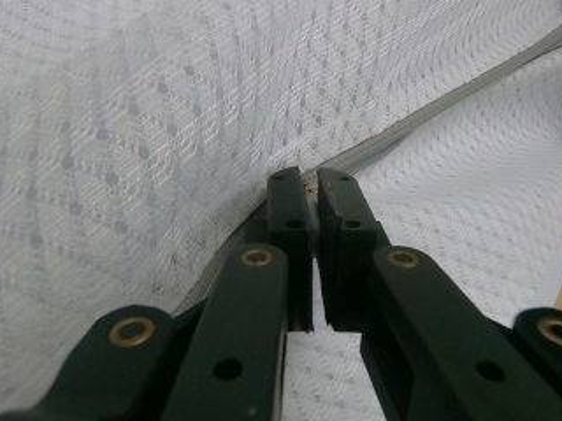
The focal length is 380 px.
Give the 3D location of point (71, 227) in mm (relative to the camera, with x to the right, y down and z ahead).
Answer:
(-54, 4, 97)

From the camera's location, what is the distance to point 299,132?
137 millimetres

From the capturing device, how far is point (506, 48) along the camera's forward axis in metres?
0.178

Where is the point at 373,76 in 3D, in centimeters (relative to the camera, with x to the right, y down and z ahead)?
(3.8, -5.5, 15.6)

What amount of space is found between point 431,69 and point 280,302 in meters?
0.143

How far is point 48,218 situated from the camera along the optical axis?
0.095 m

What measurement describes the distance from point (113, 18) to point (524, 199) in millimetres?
186

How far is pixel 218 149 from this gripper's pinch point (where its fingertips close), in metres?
0.029

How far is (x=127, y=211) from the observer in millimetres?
105

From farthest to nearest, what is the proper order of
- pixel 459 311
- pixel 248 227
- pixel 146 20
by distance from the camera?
pixel 146 20 → pixel 248 227 → pixel 459 311

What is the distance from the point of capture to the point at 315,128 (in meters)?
0.140

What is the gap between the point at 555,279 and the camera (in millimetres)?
189

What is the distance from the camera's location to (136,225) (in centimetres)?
10.7

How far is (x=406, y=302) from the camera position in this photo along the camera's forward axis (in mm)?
64

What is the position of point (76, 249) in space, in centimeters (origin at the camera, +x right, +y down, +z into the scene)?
(-5.2, 1.0, 9.7)

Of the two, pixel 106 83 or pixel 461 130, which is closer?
pixel 106 83

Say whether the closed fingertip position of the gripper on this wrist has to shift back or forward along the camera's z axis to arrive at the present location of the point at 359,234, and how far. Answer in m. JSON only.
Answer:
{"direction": "back", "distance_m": 0.026}

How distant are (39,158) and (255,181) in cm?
5.9

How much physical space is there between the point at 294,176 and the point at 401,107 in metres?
0.071

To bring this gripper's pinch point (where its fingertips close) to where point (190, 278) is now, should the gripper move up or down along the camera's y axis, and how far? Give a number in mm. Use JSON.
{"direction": "down", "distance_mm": 23}

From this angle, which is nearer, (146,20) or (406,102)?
(146,20)

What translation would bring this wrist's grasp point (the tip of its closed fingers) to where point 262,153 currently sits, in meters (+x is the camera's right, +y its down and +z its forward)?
(-0.011, -0.014, 0.018)

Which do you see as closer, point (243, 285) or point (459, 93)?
point (243, 285)

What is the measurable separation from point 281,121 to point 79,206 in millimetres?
70

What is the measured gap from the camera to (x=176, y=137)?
0.116 metres

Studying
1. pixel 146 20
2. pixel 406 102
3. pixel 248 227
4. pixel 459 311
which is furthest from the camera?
pixel 406 102

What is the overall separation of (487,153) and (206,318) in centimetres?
16.6
